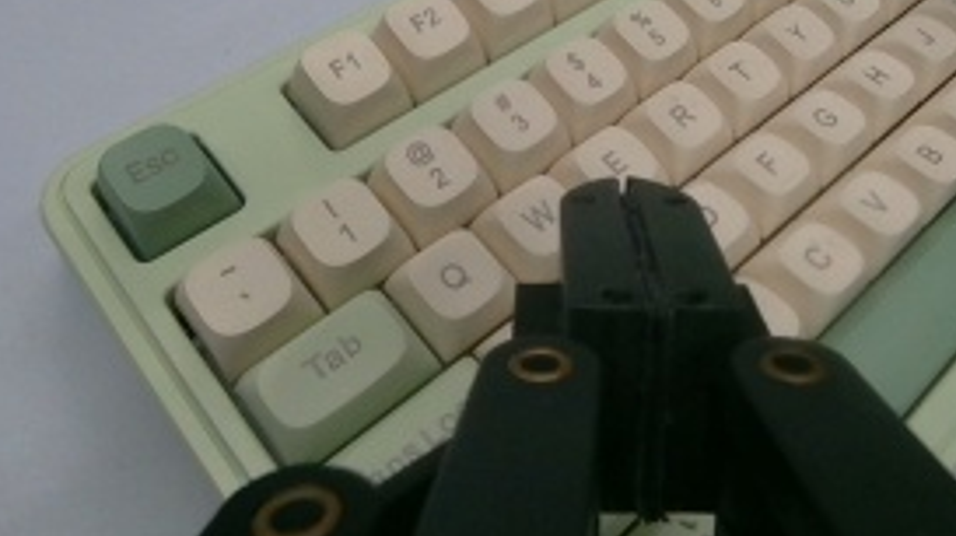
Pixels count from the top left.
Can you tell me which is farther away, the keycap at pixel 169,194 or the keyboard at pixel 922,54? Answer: The keyboard is deeper.
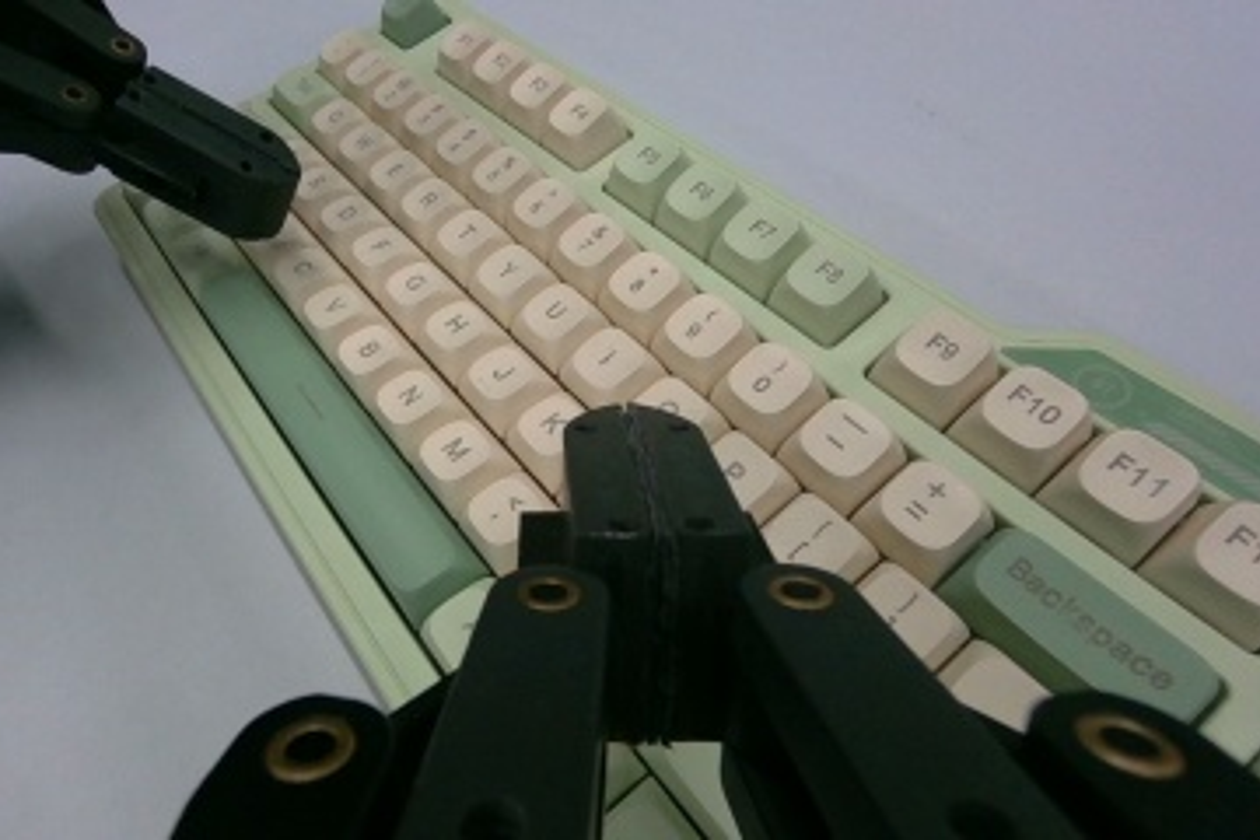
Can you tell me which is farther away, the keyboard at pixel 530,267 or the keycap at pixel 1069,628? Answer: The keyboard is deeper.
